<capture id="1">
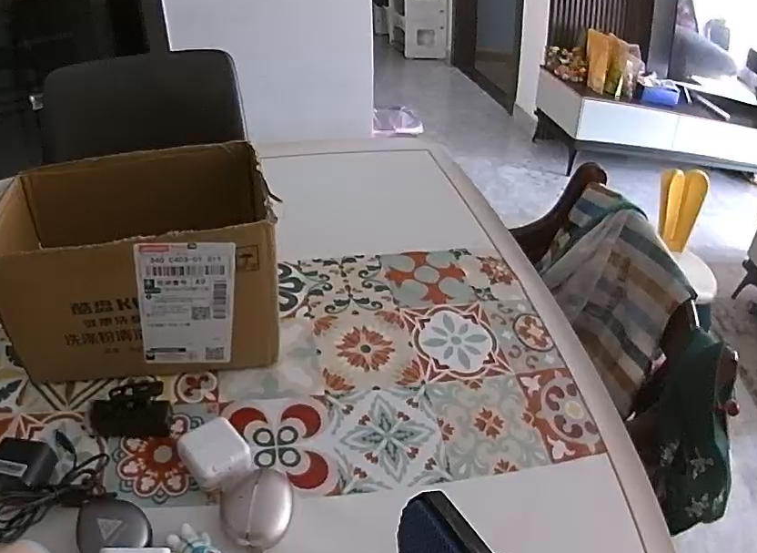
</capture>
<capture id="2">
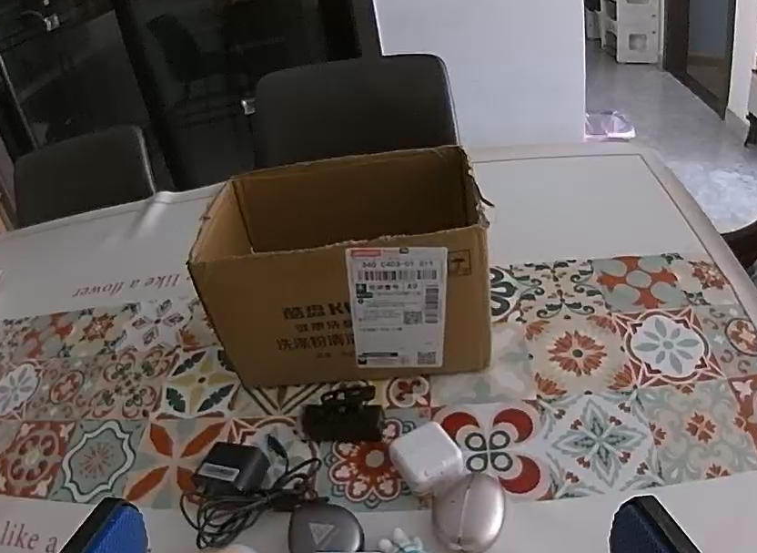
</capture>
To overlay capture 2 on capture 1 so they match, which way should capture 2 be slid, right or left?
left
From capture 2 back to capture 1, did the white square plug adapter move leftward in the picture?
yes
